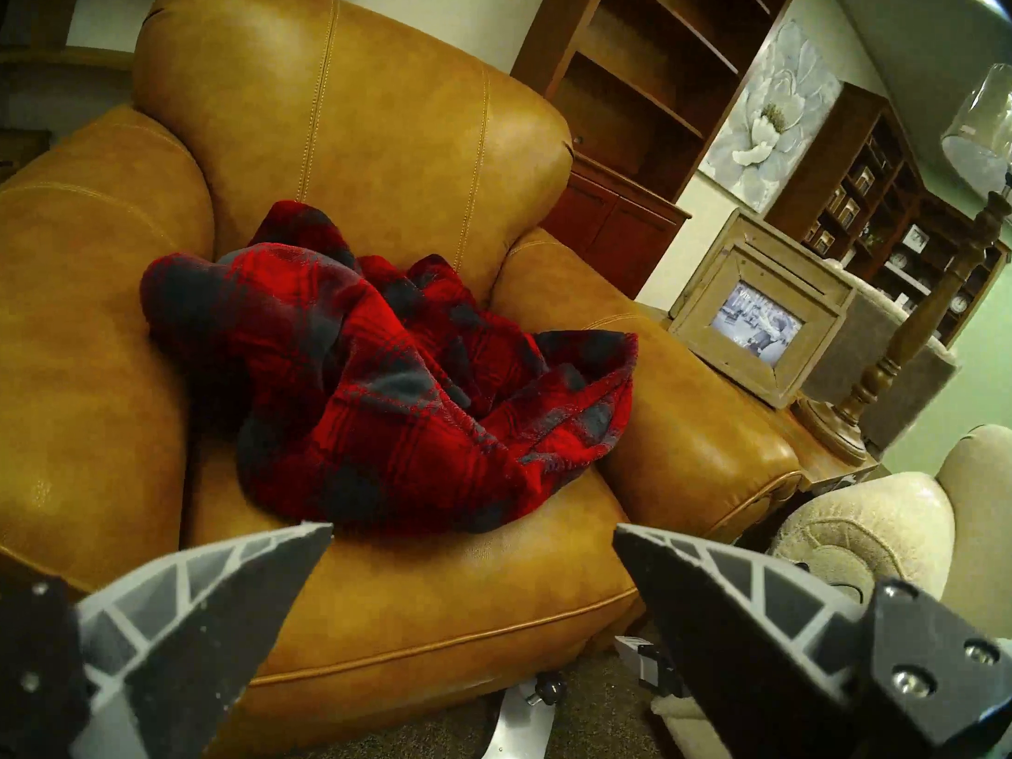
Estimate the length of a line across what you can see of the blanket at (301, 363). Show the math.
Physical size ≈ 39.7 cm
Endpoints: (141, 302), (583, 470)
Size in the image = √((583 - 141)² + (470 - 302)²) = 473 px
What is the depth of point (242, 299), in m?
0.296
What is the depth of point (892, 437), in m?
1.579
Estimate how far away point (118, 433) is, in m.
0.235
